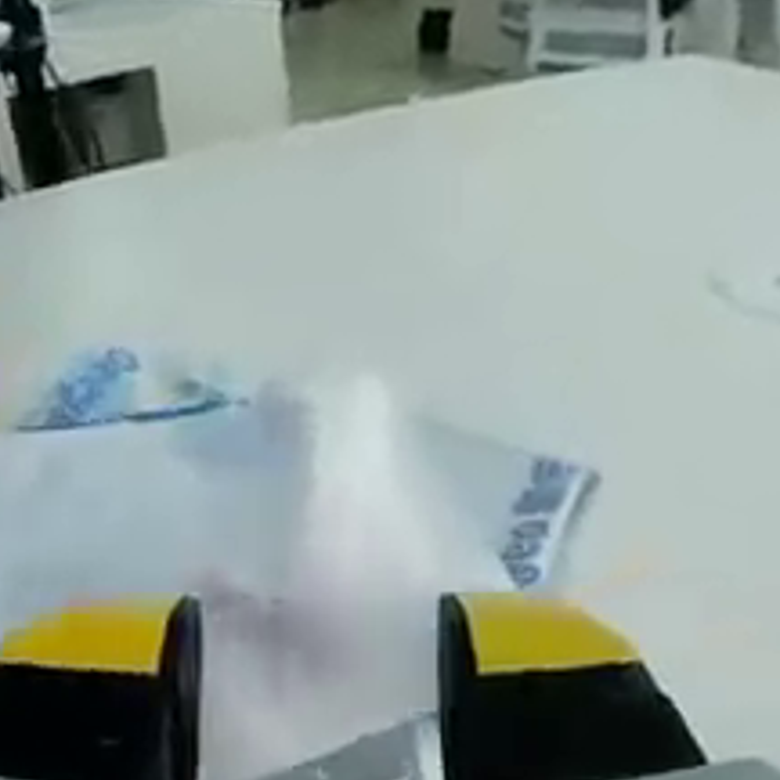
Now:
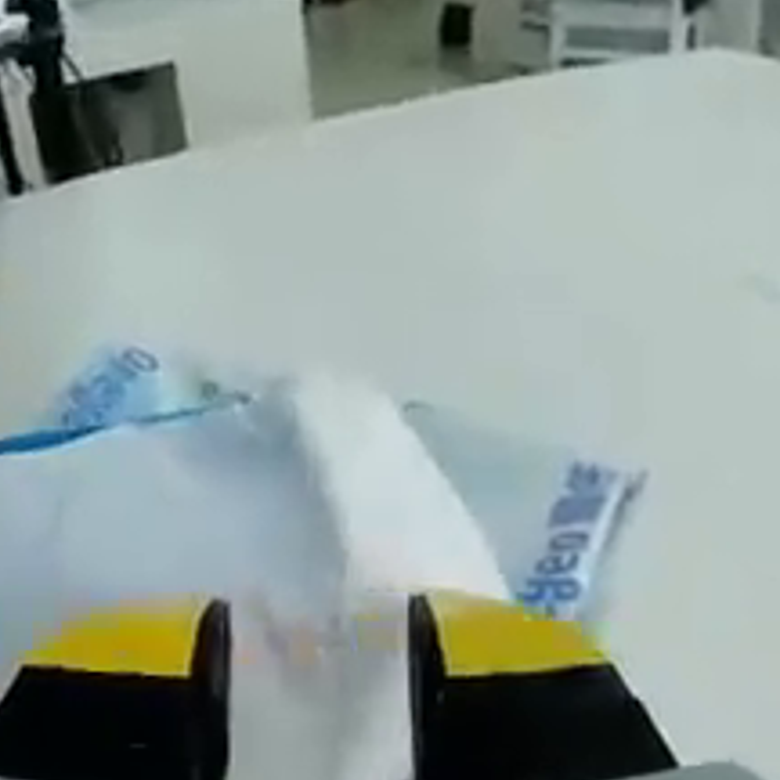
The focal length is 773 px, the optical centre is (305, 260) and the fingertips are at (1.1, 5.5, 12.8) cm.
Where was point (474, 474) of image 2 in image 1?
[453, 470]
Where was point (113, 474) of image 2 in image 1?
[97, 471]
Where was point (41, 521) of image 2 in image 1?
[25, 516]
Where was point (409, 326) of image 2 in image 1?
[383, 328]
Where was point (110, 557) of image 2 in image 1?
[88, 553]
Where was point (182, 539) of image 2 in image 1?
[161, 536]
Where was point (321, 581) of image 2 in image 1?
[300, 576]
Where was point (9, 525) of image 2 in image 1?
out of view
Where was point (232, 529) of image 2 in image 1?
[210, 525]
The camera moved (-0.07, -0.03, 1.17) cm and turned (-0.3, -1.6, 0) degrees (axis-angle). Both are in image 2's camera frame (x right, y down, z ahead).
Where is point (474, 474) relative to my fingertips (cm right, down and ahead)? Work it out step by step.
In image 1: (453, 470)
Lens distortion: small
Without the rotation = (453, 470) rotated by (0.3, 1.6, 0) degrees = (475, 467)
Disparity in y = 467 - 474 = -7 px, too small to triangulate
Depth by eye ≈ 23.7 cm
Right of the camera ≈ 5.4 cm
Down from the camera ≈ 6.9 cm
From the fingertips = (right, down, depth) - fingertips = (5.4, 6.9, 23.7) - (1.1, 5.5, 12.8) = (4.3, 1.4, 10.9) cm
Is that point where the fingertips would close? no
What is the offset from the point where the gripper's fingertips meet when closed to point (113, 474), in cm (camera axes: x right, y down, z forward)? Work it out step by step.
In image 1: (97, 471)
Lens distortion: small
Without the rotation = (97, 471) rotated by (0.3, 1.6, 0) degrees = (120, 465)
Disparity in y = 465 - 474 = -9 px, too small to triangulate
Depth by eye ≈ 15.4 cm
Right of the camera ≈ -4.0 cm
Down from the camera ≈ 4.5 cm
From the fingertips = (right, down, depth) - fingertips = (-4.0, 4.5, 15.4) - (1.1, 5.5, 12.8) = (-5.1, -1.0, 2.6) cm
Is that point where the fingertips would close? no
